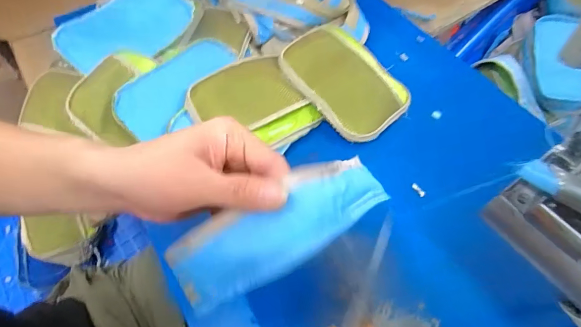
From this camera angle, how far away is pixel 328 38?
0.56 m

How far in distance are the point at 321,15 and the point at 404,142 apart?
253 millimetres

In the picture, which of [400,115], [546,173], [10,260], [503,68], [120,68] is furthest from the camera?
[10,260]

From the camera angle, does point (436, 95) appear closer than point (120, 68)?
No

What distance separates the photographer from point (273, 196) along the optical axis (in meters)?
0.23

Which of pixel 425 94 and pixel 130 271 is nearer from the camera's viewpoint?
pixel 130 271

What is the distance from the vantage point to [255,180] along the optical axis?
0.24 meters

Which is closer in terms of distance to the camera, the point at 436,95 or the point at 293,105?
the point at 293,105

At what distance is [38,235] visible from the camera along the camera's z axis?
737 mm

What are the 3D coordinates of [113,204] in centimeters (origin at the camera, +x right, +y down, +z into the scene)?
(-12.9, 3.0, 26.3)

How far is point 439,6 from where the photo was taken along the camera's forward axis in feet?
2.43

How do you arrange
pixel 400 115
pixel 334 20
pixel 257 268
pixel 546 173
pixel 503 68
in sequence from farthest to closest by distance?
pixel 503 68, pixel 334 20, pixel 400 115, pixel 257 268, pixel 546 173

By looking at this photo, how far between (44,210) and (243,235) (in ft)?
0.61

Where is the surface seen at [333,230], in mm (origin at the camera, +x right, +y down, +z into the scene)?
(29, 46, 245)

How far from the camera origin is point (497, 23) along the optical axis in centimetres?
79.0

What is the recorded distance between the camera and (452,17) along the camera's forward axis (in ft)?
2.34

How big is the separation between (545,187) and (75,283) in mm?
541

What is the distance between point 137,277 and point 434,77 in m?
0.55

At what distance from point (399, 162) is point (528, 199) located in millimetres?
319

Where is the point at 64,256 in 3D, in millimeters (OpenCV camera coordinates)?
(-468, 193, 748)

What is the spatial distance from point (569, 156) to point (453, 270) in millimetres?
308

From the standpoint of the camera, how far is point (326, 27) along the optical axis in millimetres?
593

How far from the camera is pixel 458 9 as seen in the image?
0.72 metres
